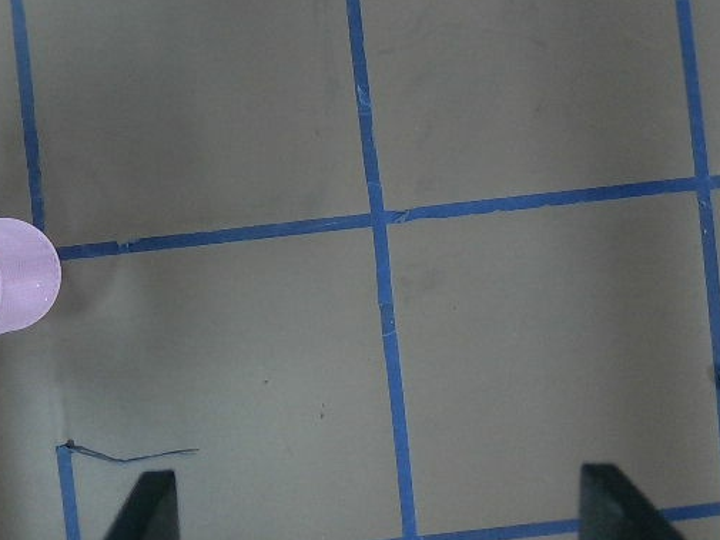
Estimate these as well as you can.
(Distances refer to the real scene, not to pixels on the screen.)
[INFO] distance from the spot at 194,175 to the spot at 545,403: 30.5 centimeters
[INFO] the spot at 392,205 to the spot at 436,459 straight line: 18.8 centimeters
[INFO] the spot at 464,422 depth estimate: 49.4 centimeters
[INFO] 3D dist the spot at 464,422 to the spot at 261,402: 14.9 centimeters
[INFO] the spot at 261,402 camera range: 48.6 centimeters
